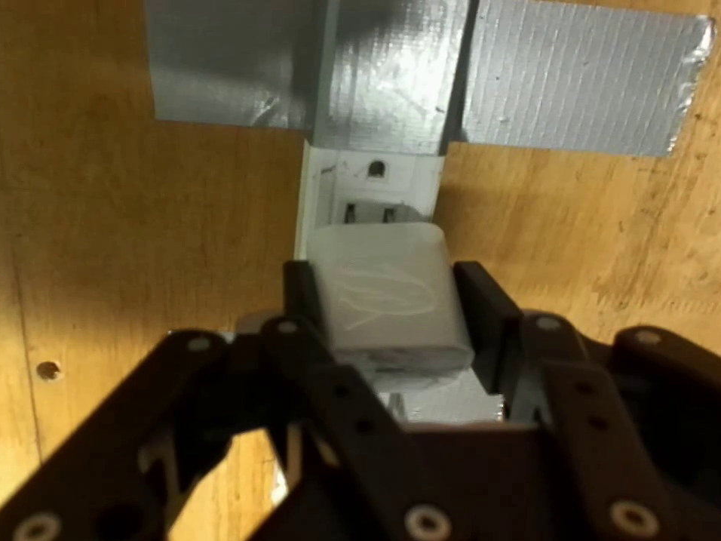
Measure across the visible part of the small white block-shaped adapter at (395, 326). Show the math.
True size ≈ 5.3 cm
Edge pixels: (370, 223), (411, 389)
Size in pixels = √((411 − 370)² + (389 − 223)²) = 171 px
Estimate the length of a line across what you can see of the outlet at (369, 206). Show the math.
True size ≈ 4.4 cm
Edge pixels: (299, 200), (432, 213)
Size in pixels = √((432 − 299)² + (213 − 200)²) = 134 px
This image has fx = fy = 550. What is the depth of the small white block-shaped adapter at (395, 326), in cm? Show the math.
Depth = focal length × true size / size in pixels = 550 × 5.3 / 171 = 17.0 cm
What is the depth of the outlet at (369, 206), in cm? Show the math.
Depth = focal length × true size / size in pixels = 550 × 4.4 / 134 = 18.1 cm
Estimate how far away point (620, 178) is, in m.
0.21
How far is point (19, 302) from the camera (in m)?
0.22
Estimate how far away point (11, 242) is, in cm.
20.8
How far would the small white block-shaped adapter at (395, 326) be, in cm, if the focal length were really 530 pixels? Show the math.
Depth = focal length × true size / size in pixels = 530 × 5.3 / 171 = 16.4 cm
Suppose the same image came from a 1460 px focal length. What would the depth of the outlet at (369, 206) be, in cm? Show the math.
Depth = focal length × true size / size in pixels = 1460 × 4.4 / 134 = 47.9 cm
